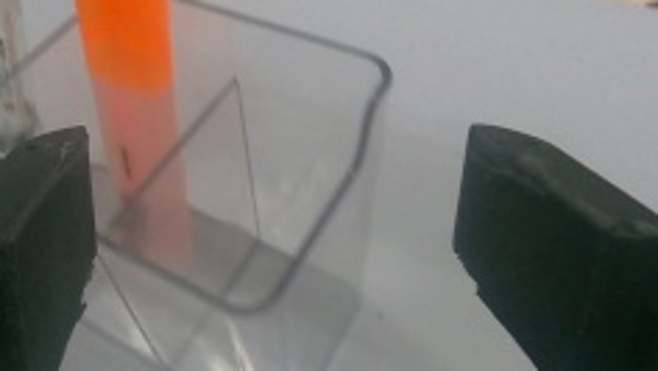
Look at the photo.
Q1. Tell me the distance between the spot at pixel (x=623, y=79) and the marker @ (x=124, y=104). In centimetres, please. Number only.
A1. 21.5

Q2. Of the marker @ (x=124, y=104) and the spot at pixel (x=441, y=101), is the latter farther from the camera? (Y/N)
A2. Y

Q3. What's the z-distance of the spot at pixel (x=193, y=305) from the camera, in centimetres? Number only.
A3. 12.1

Q4. does the spot at pixel (x=380, y=285) exceed 30 centimetres in distance from the camera
(Y/N)
A4. N

